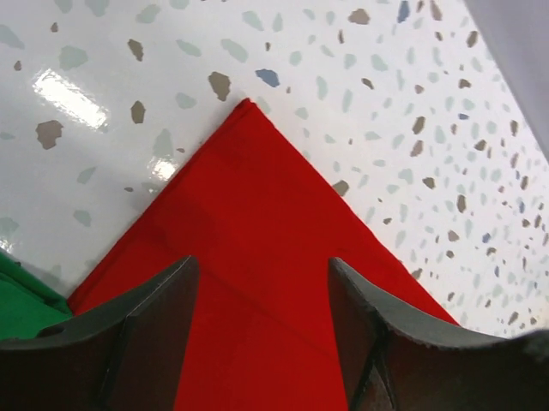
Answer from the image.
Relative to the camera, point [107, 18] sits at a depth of 19.5 cm.
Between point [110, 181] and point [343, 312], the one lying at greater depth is point [110, 181].
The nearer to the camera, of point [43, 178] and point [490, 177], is point [43, 178].
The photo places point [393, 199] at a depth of 32.3 cm.
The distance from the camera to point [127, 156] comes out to 21.0 cm.
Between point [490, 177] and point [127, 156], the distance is 39.2 cm.
